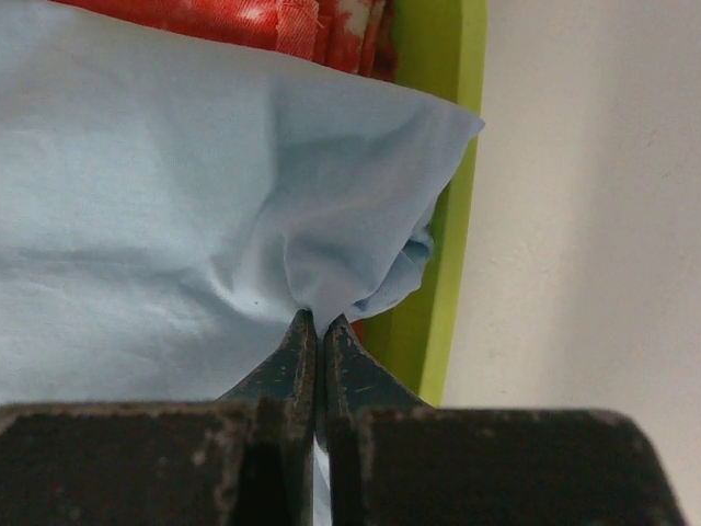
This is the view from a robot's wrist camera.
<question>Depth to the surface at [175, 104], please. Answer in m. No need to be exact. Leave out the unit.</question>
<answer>0.15</answer>
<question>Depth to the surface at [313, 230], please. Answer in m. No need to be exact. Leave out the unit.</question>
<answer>0.14</answer>
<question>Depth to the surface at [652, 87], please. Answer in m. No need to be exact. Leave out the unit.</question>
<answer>0.24</answer>
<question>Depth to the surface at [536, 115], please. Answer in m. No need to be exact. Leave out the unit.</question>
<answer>0.24</answer>
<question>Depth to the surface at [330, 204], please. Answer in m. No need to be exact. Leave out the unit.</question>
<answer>0.14</answer>
